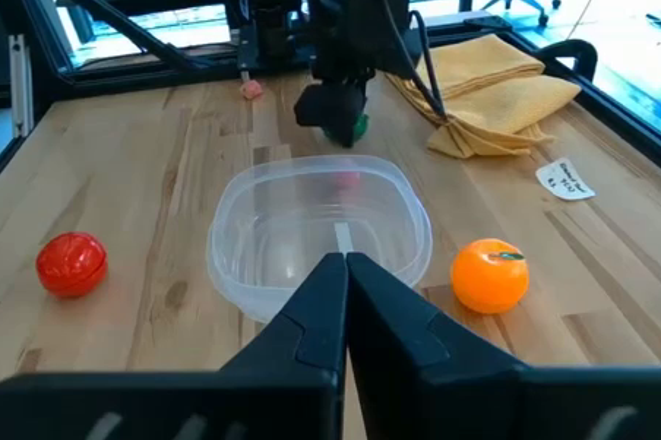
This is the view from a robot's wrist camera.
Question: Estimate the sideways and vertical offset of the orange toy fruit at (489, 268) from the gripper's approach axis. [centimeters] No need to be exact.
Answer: 12 centimeters to the right / 11 centimeters down

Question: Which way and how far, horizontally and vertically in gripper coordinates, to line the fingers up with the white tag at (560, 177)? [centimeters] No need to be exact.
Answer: 25 centimeters to the right / 10 centimeters down

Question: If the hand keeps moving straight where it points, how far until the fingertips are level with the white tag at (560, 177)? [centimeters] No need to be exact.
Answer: 35 centimeters

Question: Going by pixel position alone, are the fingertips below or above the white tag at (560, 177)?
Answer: below

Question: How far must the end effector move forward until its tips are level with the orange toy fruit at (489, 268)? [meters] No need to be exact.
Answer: 0.19 meters

